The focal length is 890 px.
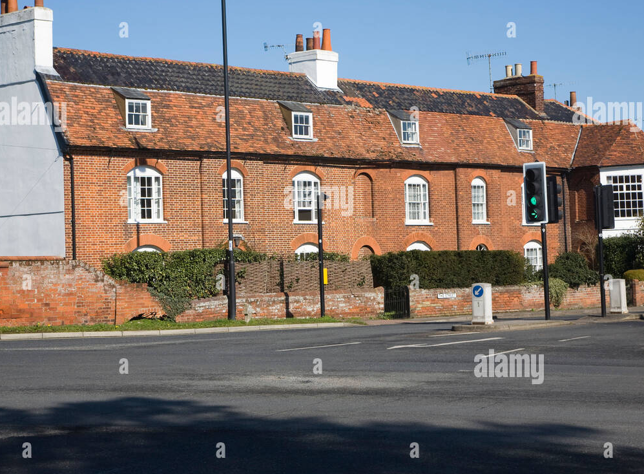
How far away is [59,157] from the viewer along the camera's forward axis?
31.6m

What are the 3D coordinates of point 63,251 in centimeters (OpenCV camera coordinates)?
(-914, 53, 3147)

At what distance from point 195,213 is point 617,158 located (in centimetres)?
2320

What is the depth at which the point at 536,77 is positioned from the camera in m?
49.6

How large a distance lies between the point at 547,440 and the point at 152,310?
21053 mm

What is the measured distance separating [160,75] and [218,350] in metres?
21.1

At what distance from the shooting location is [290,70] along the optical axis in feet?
140

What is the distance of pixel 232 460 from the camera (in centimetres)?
739

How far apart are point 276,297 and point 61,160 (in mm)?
9068

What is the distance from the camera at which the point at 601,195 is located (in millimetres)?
24084

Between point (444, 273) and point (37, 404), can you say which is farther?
point (444, 273)

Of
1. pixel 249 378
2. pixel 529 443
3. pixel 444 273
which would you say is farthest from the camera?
pixel 444 273

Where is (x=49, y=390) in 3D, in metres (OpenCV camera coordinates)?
(-3.62, 2.04, 11.85)

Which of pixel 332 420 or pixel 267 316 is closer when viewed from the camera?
pixel 332 420

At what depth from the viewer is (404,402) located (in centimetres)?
1069

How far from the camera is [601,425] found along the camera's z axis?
908 cm

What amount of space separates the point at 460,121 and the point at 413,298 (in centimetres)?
1380

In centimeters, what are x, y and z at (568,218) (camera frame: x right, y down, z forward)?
(1303, -96, 4708)

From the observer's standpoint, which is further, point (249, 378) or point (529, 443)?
point (249, 378)

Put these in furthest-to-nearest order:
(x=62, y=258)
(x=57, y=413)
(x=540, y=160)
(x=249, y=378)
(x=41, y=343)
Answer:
(x=540, y=160)
(x=62, y=258)
(x=41, y=343)
(x=249, y=378)
(x=57, y=413)

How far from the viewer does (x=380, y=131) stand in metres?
41.1

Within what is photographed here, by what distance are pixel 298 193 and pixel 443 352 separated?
21.5m

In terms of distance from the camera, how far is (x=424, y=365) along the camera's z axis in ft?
48.3
